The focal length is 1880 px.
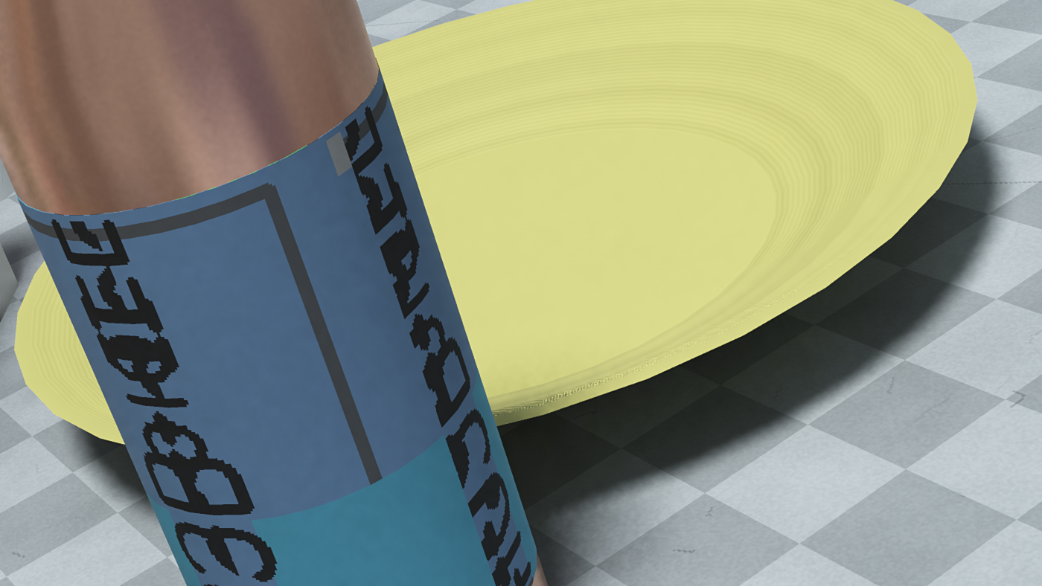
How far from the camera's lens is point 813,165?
38.4cm

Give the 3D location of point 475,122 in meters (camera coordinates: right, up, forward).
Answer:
(-0.011, 0.041, 0.453)

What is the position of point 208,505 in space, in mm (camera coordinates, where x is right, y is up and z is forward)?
(-41, -28, 247)

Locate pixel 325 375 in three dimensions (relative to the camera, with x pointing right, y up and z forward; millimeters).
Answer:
(-25, -10, 237)

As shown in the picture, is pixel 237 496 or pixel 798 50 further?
pixel 798 50

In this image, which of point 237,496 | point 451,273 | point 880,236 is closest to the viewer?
point 237,496

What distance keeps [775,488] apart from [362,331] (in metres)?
0.093

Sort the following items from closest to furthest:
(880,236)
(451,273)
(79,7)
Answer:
1. (79,7)
2. (880,236)
3. (451,273)

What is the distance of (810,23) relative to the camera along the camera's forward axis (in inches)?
16.61

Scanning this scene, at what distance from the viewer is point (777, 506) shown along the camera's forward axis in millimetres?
299

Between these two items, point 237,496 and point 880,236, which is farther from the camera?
point 880,236

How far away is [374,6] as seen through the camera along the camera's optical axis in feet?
1.903

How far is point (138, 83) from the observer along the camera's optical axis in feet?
0.711

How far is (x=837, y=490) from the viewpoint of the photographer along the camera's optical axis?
29.9 centimetres

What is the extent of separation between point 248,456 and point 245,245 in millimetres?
30

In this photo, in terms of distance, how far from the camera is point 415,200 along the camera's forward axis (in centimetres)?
24.8

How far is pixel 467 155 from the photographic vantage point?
17.57 inches

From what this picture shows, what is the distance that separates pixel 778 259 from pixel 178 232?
0.514 feet

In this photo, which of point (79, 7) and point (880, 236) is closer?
point (79, 7)

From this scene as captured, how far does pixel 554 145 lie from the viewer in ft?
1.438

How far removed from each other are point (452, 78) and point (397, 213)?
225 millimetres

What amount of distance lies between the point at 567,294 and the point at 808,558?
101 millimetres

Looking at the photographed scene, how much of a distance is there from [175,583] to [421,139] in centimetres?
15.7
